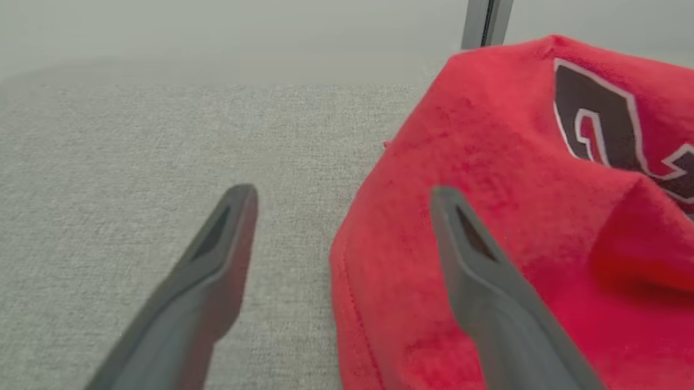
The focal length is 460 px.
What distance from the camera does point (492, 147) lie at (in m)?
0.138

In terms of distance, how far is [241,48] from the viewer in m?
0.673

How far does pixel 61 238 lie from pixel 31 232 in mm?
18

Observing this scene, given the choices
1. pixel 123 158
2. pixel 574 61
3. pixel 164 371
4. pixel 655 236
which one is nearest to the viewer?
pixel 164 371

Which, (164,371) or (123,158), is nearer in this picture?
(164,371)

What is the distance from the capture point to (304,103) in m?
0.303

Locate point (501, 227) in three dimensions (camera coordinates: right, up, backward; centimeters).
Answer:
(4.6, -1.0, -13.6)

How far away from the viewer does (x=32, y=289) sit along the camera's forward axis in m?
0.195

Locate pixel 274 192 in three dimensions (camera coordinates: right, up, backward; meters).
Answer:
(-0.037, 0.002, -0.231)

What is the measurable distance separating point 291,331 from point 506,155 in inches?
3.99

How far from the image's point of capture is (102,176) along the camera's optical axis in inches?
9.79

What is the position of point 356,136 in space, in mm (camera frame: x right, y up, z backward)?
(6, 35, -269)

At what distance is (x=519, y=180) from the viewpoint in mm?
134

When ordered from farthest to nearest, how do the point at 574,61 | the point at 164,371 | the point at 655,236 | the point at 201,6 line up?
the point at 201,6 > the point at 574,61 > the point at 655,236 > the point at 164,371

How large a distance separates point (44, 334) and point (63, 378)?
0.92 inches

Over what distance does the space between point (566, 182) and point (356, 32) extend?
577 millimetres

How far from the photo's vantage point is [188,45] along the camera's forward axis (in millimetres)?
667

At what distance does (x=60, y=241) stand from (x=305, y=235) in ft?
0.376

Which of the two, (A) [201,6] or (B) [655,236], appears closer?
(B) [655,236]

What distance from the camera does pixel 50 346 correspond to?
0.572 ft

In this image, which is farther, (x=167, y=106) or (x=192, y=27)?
(x=192, y=27)

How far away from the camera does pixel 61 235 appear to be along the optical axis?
0.710ft
